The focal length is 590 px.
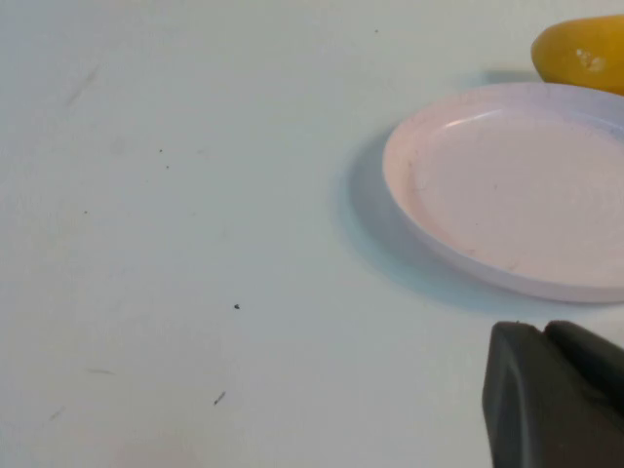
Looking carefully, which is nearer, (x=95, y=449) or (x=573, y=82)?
(x=95, y=449)

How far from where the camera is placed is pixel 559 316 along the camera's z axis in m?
0.278

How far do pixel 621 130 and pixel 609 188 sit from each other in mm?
58

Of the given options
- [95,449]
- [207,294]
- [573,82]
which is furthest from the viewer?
[573,82]

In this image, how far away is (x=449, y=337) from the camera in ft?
0.890

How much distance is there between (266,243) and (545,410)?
0.831ft

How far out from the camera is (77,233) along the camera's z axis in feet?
1.106

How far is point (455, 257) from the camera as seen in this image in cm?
28.7

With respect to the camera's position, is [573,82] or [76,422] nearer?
[76,422]

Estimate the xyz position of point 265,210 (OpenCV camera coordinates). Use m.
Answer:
(-0.025, -0.022, 0.347)

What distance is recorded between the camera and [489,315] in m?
0.280

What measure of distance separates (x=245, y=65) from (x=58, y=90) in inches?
5.81

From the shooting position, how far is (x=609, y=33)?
38.0cm

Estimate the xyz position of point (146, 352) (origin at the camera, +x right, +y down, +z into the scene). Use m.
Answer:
(-0.074, 0.048, 0.272)

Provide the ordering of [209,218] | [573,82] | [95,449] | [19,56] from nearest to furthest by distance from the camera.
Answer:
[95,449], [209,218], [573,82], [19,56]

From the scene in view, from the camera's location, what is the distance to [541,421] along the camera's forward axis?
7.5 cm

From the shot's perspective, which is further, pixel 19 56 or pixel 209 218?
pixel 19 56

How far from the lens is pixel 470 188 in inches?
13.68

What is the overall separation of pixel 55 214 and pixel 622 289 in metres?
0.302

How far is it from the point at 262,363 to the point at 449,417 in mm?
83

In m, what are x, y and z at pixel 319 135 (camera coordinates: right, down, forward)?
(0.007, -0.077, 0.406)

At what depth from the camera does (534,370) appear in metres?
0.090

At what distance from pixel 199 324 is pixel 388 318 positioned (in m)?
0.090
